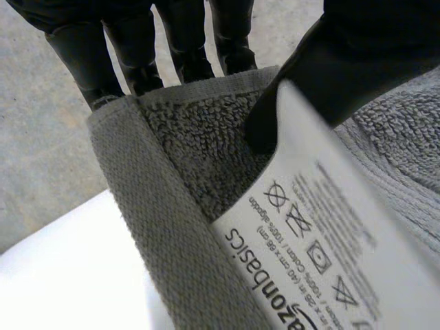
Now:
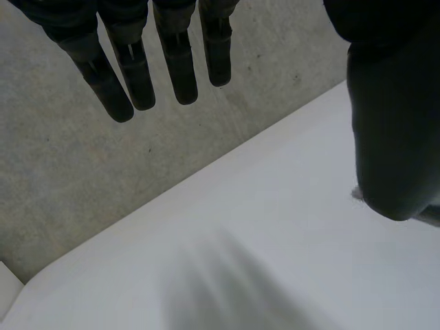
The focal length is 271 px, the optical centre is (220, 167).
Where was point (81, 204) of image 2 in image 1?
[56, 174]
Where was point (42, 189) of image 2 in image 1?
[9, 156]
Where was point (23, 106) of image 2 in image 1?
out of view
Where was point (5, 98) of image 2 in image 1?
out of view
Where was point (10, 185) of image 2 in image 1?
out of view
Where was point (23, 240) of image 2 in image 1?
out of view
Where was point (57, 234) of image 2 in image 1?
[29, 208]
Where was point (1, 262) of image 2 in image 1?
out of view
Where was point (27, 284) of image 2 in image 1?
out of view
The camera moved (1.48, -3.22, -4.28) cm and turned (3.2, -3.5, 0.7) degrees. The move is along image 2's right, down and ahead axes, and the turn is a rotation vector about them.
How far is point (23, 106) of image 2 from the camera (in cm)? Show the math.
Match in image 1: out of view, so can't triangulate
Depth by eye ≈ 51.3 cm
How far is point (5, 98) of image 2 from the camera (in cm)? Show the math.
Match in image 1: out of view, so can't triangulate
Depth by eye ≈ 50.2 cm
